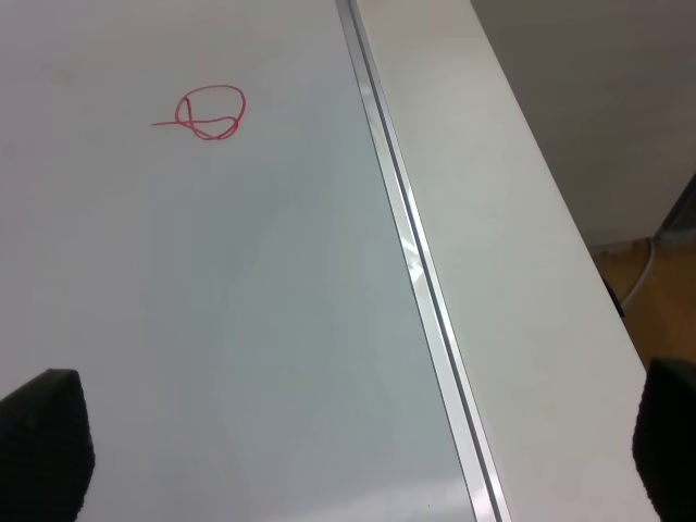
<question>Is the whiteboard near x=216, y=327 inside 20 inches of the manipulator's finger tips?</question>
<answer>Yes</answer>
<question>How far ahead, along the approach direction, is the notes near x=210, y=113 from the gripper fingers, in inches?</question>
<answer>16.4 inches</answer>
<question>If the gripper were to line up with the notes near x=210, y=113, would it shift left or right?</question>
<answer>Left</answer>
